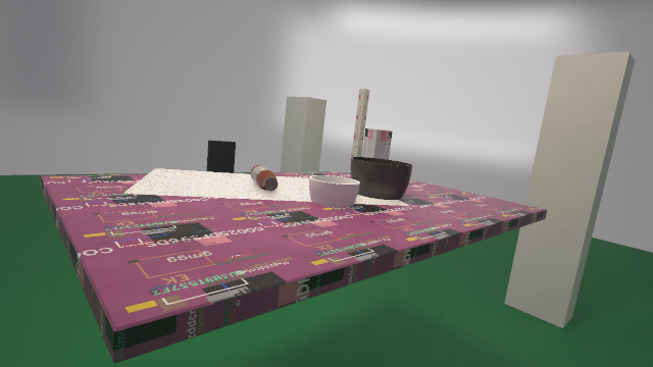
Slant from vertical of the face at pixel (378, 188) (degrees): 15°
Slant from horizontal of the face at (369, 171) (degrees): 87°
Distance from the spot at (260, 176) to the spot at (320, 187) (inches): 6.3 in
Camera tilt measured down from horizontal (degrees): 9°
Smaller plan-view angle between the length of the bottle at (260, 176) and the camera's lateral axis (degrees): 69°
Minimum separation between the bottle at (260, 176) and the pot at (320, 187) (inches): 2.8 in
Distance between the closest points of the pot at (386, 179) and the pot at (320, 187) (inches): 2.4 in
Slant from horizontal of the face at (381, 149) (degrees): 90°
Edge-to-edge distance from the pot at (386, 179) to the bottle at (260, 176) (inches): 7.7 in
